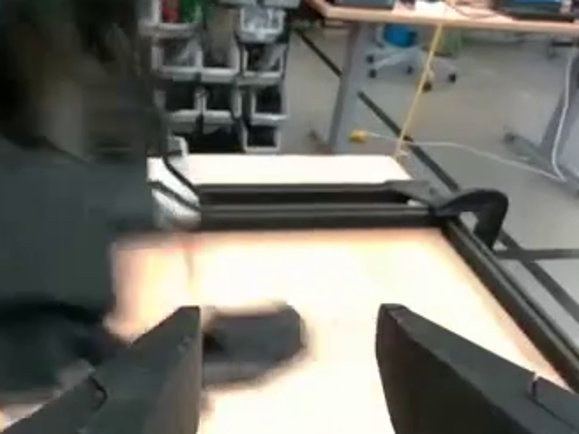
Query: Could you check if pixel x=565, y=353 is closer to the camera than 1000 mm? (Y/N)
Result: Y
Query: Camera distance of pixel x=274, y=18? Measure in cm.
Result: 203.9 cm
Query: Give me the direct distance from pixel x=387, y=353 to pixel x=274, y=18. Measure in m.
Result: 2.072 m
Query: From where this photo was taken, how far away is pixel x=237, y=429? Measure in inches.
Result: 15.6 in
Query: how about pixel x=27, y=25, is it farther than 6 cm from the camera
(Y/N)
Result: Y
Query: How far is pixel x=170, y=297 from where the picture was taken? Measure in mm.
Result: 505 mm
